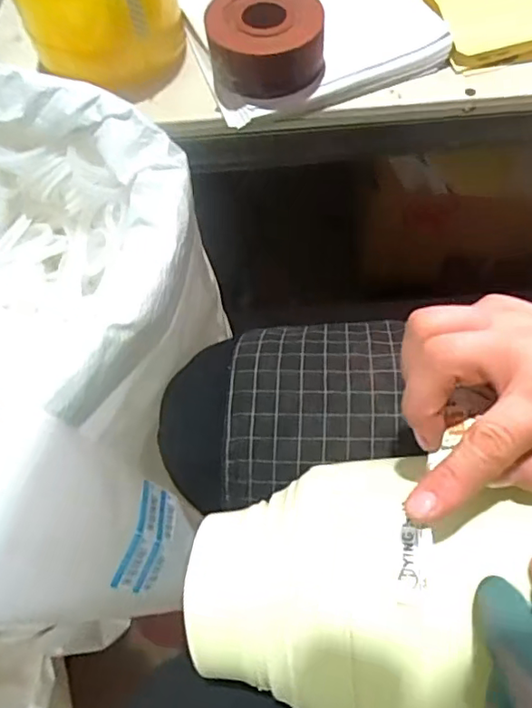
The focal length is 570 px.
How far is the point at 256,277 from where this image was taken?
3.933 ft

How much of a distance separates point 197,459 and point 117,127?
0.244 m

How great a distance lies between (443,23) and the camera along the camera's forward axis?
0.472 m

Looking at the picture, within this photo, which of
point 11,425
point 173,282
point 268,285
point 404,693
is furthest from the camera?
point 268,285

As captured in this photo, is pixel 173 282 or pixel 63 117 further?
pixel 63 117

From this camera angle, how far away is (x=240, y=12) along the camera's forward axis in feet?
1.472

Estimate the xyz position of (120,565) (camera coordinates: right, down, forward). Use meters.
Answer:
(-0.095, 0.138, 0.401)

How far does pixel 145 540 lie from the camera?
0.418 meters

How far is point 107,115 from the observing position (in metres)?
0.406

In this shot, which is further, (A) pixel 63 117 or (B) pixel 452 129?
(B) pixel 452 129

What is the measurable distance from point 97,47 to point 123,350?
30.2 centimetres

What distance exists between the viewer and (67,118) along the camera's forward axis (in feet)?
1.356

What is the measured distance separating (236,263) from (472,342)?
0.949m

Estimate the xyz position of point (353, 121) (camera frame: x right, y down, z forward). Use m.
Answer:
(0.078, -0.207, 0.486)

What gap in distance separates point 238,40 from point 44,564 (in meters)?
0.389

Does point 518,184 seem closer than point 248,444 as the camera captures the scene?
No

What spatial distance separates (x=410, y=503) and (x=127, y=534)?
0.224m

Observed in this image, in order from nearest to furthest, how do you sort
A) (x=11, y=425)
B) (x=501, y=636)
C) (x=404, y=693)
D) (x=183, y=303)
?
1. (x=501, y=636)
2. (x=404, y=693)
3. (x=11, y=425)
4. (x=183, y=303)

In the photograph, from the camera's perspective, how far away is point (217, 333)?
509mm

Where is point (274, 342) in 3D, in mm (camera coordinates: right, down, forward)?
(6, -9, 399)

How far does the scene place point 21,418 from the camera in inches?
12.61

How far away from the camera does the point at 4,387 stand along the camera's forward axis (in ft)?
1.080

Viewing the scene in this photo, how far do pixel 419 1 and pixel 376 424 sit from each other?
42.7 cm
